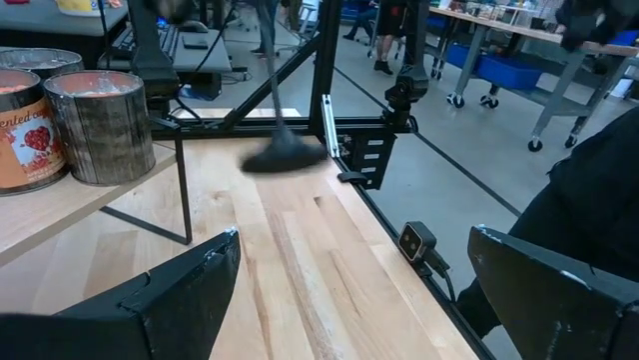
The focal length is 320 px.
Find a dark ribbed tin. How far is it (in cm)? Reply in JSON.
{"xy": [96, 98], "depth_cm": 26.7}
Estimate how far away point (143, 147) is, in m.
0.320
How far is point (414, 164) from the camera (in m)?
2.700
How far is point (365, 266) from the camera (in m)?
0.469
